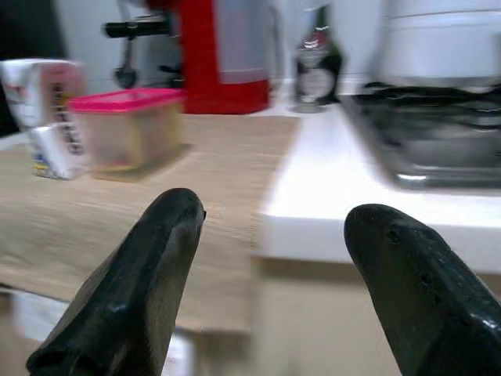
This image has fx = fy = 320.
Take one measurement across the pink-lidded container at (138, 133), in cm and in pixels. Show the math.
Physical size: about 8.8 cm
Opposite edges: (84, 141), (180, 127)
Apparent size = sqrt((180 - 84)^2 + (141 - 127)^2) = 97 px
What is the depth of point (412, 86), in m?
0.496
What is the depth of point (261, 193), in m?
0.250
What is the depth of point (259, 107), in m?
0.577
